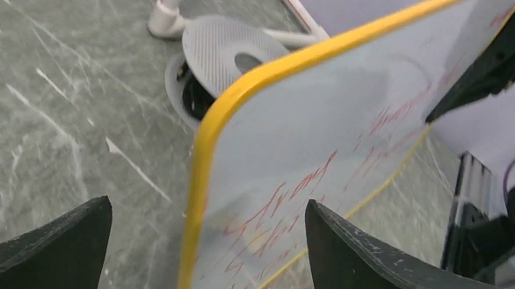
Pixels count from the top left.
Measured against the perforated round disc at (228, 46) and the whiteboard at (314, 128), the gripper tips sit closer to the whiteboard.
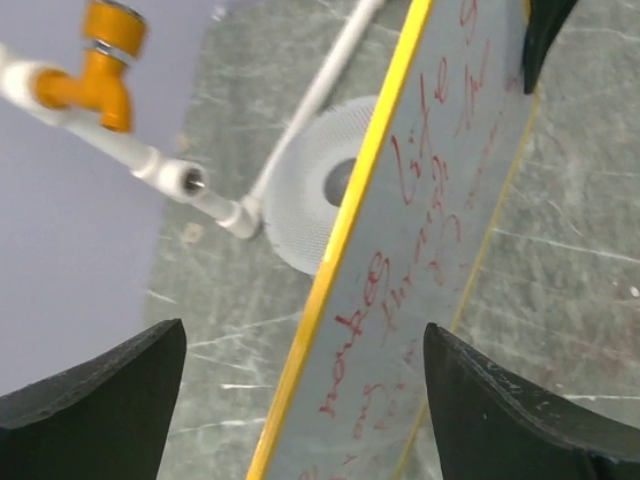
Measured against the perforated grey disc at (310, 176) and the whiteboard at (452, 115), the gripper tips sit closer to the whiteboard.
